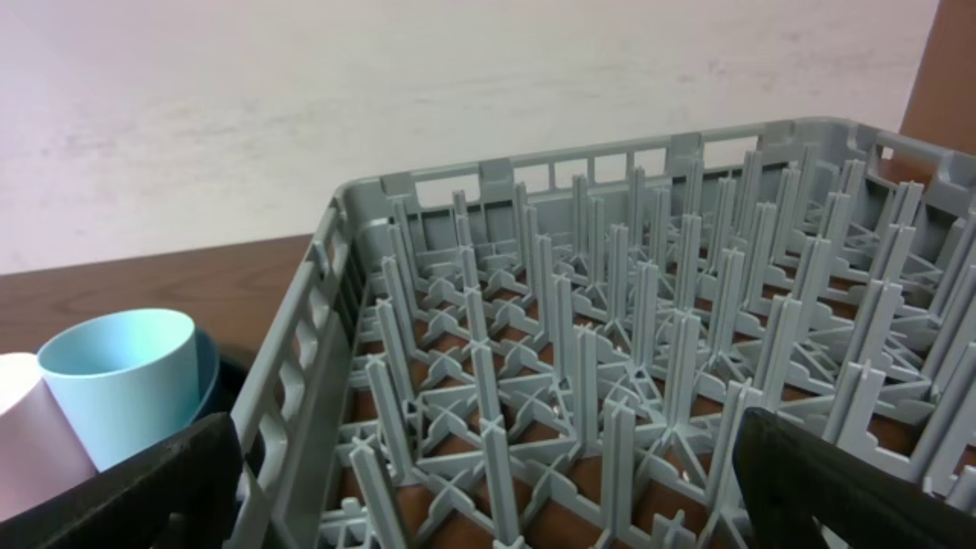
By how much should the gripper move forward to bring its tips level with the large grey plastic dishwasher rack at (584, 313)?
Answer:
287 millimetres
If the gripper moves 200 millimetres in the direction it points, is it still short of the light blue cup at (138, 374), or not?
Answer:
no
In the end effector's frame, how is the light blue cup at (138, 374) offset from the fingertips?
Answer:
left 186 millimetres, then down 87 millimetres, then forward 143 millimetres
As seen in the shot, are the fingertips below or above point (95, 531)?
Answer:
above
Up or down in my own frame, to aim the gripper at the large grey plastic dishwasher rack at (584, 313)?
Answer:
down
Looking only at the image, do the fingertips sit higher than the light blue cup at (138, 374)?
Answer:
no
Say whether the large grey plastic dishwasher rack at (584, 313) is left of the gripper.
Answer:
no
